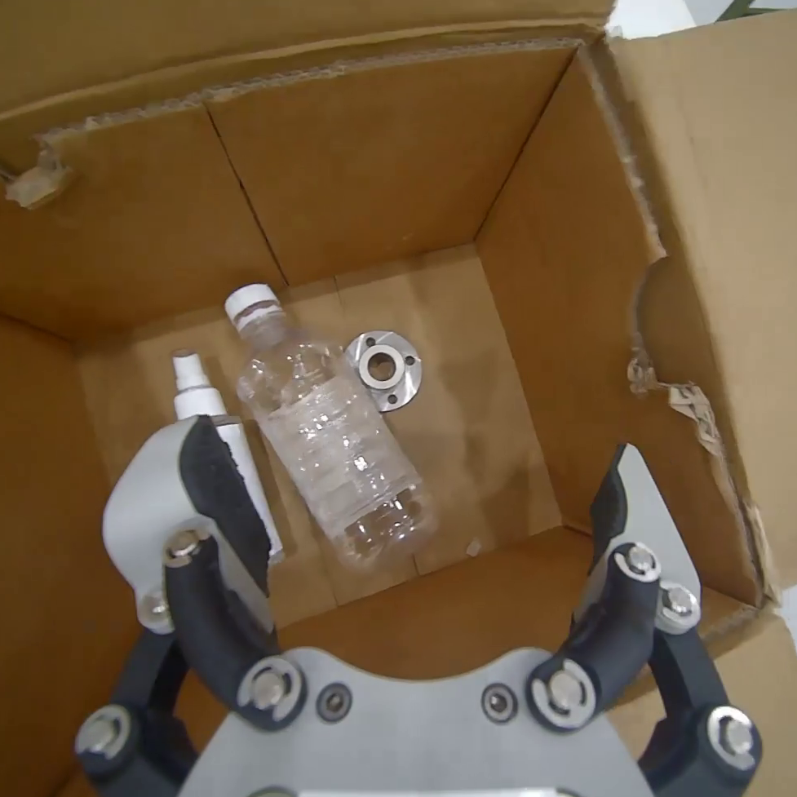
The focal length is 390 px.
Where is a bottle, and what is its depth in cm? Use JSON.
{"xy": [314, 410], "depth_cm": 27.1}
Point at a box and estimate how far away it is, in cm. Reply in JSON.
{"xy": [661, 245], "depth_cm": 17.7}
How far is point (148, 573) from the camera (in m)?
0.078
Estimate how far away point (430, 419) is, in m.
0.324
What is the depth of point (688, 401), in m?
0.184
